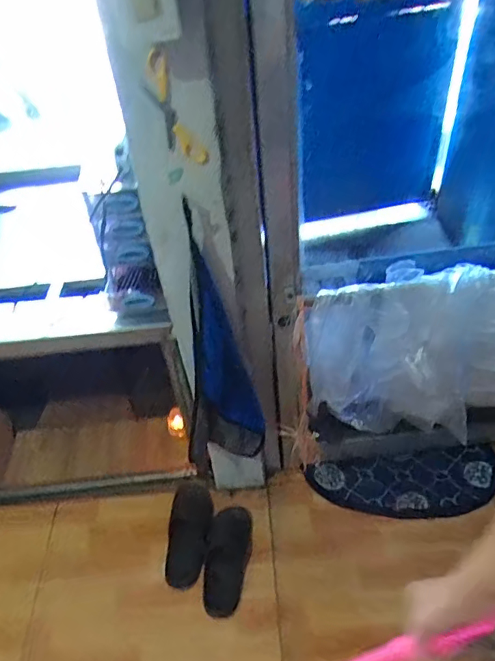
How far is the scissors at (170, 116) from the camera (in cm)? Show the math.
Edges: (150, 48), (201, 165)
Real size across the view ≈ 16.7 cm
Size in pixels = sqrt((201 - 150)^2 + (165 - 48)^2) = 128 px
Focal length ≈ 510 px
Distance = focal length * real size / size in pixels = 510 * 16.7 / 128 = 66.5 cm
